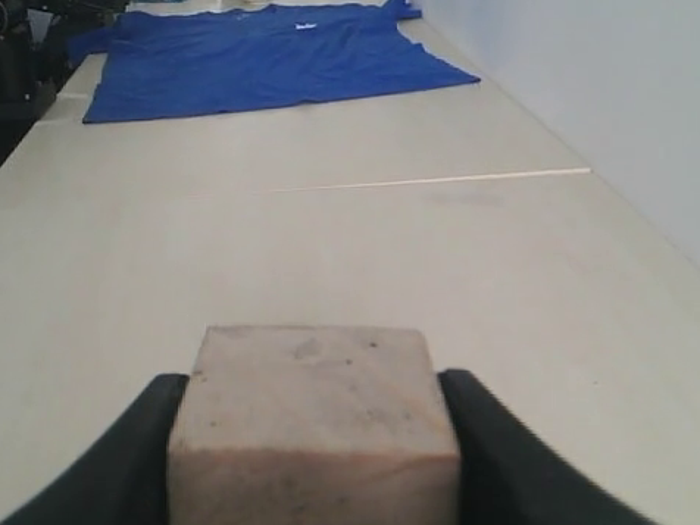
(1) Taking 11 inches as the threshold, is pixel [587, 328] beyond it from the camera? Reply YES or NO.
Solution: YES
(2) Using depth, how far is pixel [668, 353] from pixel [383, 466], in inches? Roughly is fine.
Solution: That's roughly 21 inches.
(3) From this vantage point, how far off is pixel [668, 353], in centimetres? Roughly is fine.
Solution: Maybe 56 centimetres.
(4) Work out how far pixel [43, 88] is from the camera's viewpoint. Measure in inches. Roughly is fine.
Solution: Roughly 43 inches from the viewpoint.
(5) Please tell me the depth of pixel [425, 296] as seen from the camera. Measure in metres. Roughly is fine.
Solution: Roughly 0.63 metres from the viewpoint.
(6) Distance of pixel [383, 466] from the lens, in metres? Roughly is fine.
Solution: Pixel [383, 466] sits about 0.09 metres away.
